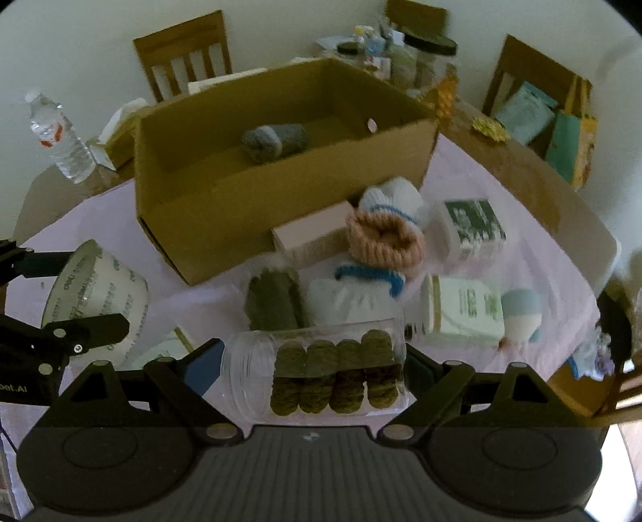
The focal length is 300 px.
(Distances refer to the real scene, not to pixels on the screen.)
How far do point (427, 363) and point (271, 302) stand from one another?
144 millimetres

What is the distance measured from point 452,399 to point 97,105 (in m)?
1.489

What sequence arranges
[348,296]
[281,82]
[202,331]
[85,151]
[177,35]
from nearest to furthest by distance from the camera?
1. [348,296]
2. [202,331]
3. [281,82]
4. [85,151]
5. [177,35]

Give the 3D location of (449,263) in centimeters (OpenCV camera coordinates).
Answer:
(13.9, -1.2, 27.5)

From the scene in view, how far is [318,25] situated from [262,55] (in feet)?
1.028

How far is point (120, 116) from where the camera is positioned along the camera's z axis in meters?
0.386

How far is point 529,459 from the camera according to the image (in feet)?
0.122

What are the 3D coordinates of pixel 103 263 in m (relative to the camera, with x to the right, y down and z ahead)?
(-0.112, -0.006, 0.134)

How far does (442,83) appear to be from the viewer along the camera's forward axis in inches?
15.02

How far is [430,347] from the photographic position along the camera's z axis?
0.233 m

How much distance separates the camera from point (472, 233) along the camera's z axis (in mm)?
248

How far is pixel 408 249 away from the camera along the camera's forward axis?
0.666 ft

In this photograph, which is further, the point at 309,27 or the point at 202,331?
the point at 309,27

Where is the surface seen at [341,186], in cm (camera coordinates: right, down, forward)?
(2.9, -8.0, 26.2)

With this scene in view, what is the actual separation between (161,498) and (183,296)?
0.264m

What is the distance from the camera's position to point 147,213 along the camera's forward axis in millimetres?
196

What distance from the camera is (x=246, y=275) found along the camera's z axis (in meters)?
0.285

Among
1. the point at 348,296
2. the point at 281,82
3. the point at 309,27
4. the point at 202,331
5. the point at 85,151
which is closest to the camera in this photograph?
the point at 348,296

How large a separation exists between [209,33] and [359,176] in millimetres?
1194

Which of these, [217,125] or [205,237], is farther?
[217,125]

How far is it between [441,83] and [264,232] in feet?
1.293

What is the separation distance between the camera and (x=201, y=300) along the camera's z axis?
27.3cm

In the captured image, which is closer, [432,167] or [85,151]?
[432,167]
